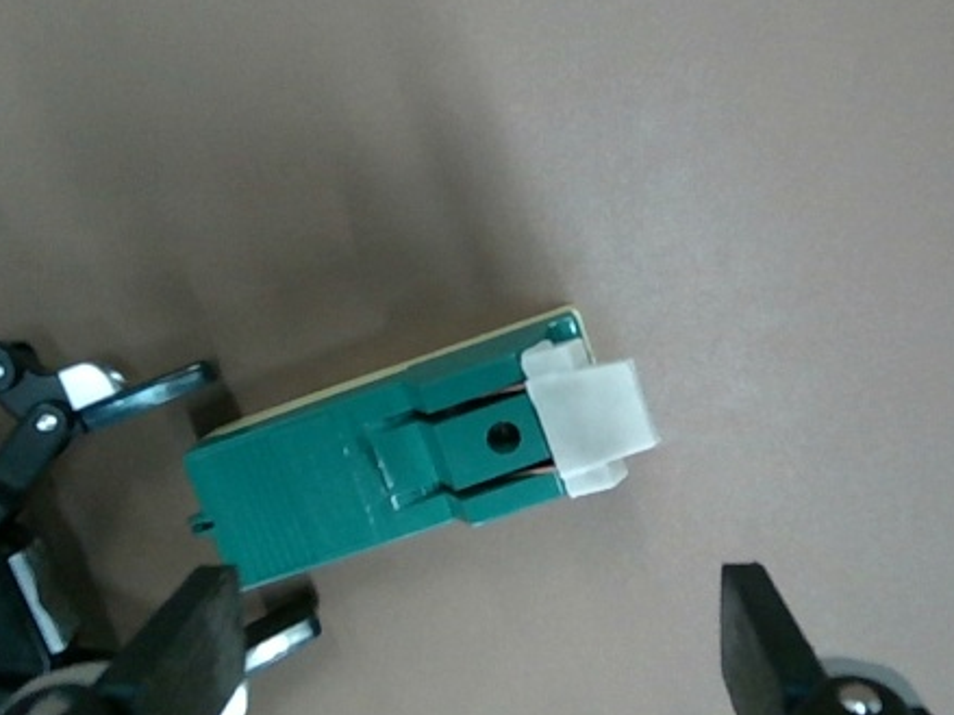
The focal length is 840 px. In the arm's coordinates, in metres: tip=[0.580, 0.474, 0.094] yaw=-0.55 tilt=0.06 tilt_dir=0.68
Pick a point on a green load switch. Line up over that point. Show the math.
Green load switch: at (503, 422)
Where the gripper would land: (488, 505)
Gap right in the picture ≈ 0.004 m
Gap up in the picture ≈ 0.020 m
Picture right, in the arm's axes = (cos(yaw), sin(yaw)) = (cos(-0.55), sin(-0.55)) = (0.853, -0.523)
Picture up, in the arm's axes = (-sin(yaw), cos(yaw)) = (0.523, 0.853)
Move = gap right · picture right + gap up · picture up = 0.004 · (0.853, -0.523) + 0.020 · (0.523, 0.853) = (0.014, 0.015) m
Goal = tip + move = (0.580, 0.474) + (0.014, 0.015) = (0.594, 0.489) m
Distance to move = √(0.014² + 0.015²) = 0.021 m
Lined up before the move (within 0.02 m)? 0.021 ≥ 0.02, so no
